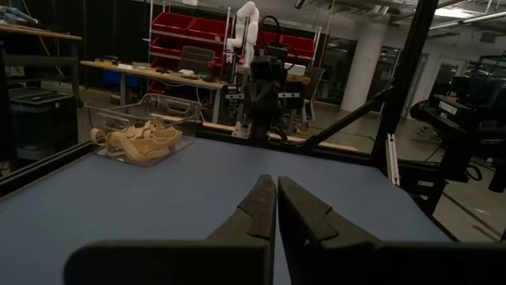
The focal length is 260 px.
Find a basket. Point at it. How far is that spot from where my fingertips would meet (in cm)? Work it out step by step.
Where the fingertips would meet: pixel (278, 189), depth ≈ 11.0 cm
Basket: pixel (143, 131), depth ≈ 61.1 cm
Ahead = object depth − fingertip depth = 61.1 − 11.0 = 50.1 cm
Right of the fingertips ≈ -27.7 cm
Down from the fingertips ≈ -5.2 cm
Straight-line distance = √(ahead² + right² + down²) = √(50.1² + (-27.7)² + (-5.2)²) = 57.5 cm
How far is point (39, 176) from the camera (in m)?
0.44
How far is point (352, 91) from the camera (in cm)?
471.3
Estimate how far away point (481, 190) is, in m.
3.16
